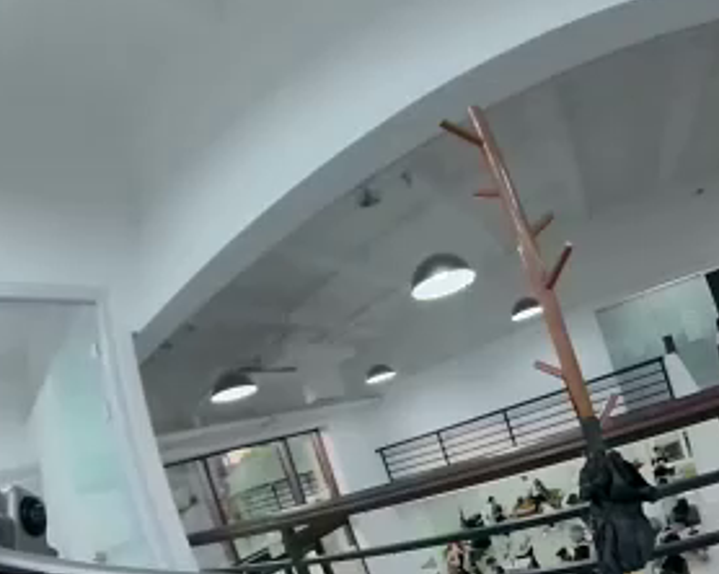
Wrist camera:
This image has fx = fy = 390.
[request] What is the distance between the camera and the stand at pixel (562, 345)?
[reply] 637 mm
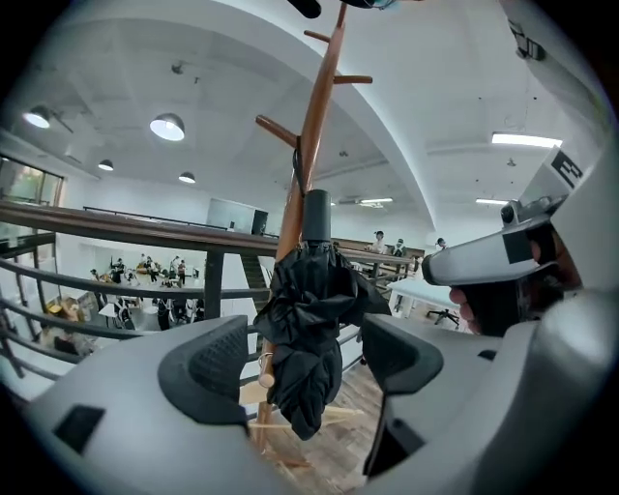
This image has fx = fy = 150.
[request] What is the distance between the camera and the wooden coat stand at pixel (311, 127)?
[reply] 177 mm
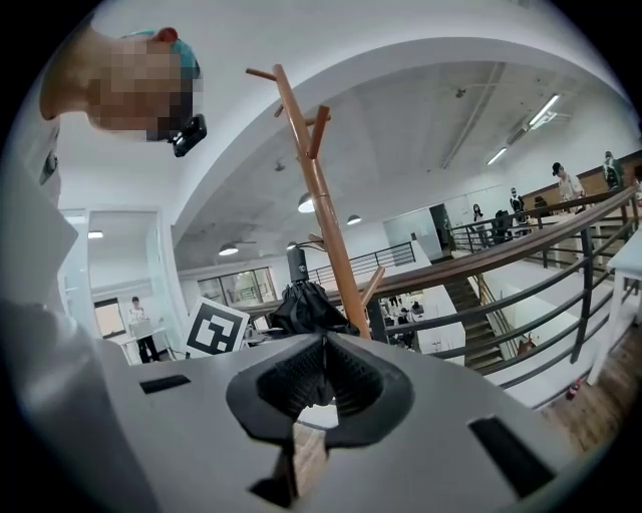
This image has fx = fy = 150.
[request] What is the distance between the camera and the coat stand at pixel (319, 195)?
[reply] 247 mm
